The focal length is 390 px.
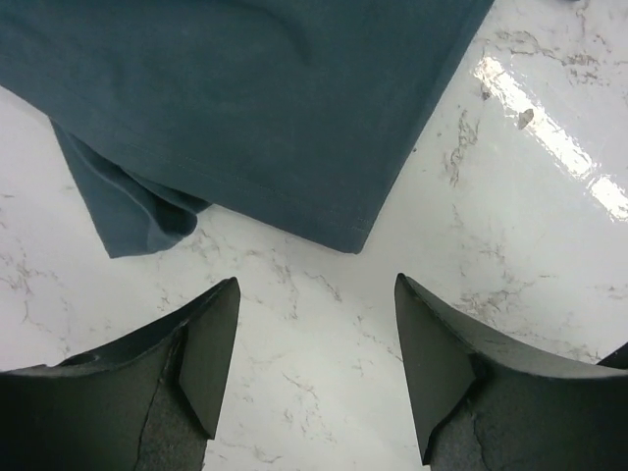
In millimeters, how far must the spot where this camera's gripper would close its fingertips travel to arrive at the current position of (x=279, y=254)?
92

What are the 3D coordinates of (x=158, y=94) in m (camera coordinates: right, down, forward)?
(-0.094, -0.083, 0.223)

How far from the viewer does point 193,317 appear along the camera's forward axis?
0.329 feet

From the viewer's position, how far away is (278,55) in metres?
0.209

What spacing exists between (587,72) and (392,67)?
98 millimetres

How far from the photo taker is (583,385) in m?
0.044

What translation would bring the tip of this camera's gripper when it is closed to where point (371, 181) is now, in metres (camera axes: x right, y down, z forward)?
(0.031, -0.050, 0.069)

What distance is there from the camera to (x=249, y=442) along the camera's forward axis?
0.277 m

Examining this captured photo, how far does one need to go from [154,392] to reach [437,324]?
0.215ft

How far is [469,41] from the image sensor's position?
194 mm

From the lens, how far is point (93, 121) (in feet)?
0.756

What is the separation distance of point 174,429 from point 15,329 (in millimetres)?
276

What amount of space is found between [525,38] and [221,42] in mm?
160

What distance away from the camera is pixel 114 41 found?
219 millimetres

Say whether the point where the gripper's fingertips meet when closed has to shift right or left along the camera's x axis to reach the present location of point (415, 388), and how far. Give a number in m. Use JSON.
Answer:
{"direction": "right", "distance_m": 0.031}

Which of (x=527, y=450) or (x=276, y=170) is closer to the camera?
(x=527, y=450)

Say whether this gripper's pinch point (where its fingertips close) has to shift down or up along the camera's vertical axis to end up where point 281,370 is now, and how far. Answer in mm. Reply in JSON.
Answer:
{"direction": "down", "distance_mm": 71}

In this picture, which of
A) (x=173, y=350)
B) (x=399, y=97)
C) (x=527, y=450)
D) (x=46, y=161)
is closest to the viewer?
(x=527, y=450)

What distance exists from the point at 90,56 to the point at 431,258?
0.763 ft

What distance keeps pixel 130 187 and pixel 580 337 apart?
0.279 metres

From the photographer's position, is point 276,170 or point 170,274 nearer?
point 276,170

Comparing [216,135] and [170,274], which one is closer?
[216,135]

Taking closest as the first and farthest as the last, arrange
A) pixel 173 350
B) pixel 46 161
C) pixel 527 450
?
1. pixel 527 450
2. pixel 173 350
3. pixel 46 161

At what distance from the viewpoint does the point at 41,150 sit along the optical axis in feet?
0.794

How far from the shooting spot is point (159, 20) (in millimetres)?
213

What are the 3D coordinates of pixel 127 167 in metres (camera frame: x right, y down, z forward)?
(-0.113, -0.041, 0.224)

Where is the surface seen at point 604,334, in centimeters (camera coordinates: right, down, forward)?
(16.9, 5.8, 22.5)
